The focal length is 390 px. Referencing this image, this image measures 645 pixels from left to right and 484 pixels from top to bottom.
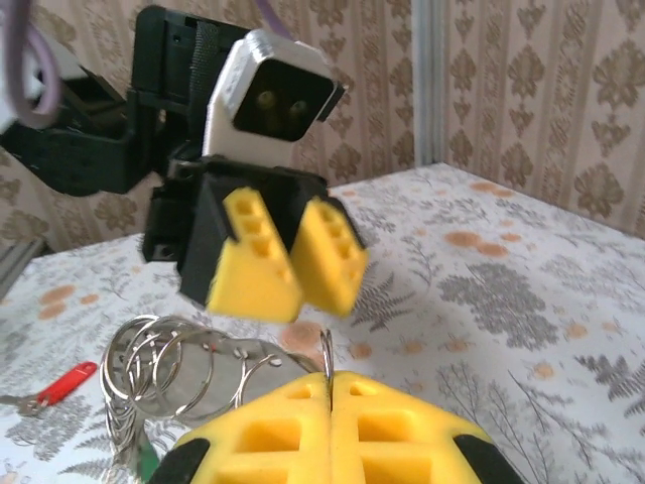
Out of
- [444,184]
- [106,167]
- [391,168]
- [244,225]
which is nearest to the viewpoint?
[244,225]

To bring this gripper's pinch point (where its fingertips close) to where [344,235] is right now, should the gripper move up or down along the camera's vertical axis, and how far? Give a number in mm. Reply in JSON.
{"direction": "up", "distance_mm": 39}

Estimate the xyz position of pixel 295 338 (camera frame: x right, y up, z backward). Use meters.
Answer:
(-0.026, -0.086, -0.352)

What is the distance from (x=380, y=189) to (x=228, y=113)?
19.54 inches

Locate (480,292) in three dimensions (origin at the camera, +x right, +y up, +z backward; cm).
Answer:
(14.9, -4.9, -37.7)

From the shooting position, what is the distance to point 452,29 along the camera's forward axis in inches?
26.92

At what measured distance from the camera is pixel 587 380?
272mm

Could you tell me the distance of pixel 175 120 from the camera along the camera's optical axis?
0.265 meters

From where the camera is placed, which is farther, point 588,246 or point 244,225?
point 588,246

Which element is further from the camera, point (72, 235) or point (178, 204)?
point (72, 235)

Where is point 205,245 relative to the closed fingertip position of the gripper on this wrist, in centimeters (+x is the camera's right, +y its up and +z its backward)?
(-5.4, 3.4, -7.9)

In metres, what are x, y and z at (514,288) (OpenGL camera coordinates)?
(0.181, -0.045, -0.375)

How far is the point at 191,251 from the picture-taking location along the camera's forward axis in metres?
0.183

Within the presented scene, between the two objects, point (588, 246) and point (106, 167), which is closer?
point (106, 167)

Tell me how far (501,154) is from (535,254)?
0.278 meters

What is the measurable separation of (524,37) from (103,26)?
0.607 m

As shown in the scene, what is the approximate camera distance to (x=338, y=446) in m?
0.061

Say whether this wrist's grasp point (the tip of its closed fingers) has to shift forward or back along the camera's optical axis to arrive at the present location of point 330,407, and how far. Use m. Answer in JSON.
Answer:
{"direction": "back", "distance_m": 0.020}

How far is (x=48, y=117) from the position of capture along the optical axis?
0.229m

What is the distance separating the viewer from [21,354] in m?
0.380

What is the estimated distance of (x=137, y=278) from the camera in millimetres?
488

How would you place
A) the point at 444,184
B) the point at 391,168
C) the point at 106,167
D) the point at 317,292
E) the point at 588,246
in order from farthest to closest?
the point at 391,168 → the point at 444,184 → the point at 588,246 → the point at 106,167 → the point at 317,292

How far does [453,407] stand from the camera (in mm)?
267

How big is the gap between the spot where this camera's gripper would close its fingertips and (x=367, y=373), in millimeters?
223

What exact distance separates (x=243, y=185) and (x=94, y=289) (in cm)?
38.2

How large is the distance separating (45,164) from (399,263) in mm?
335

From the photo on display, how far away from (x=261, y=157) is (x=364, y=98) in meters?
0.585
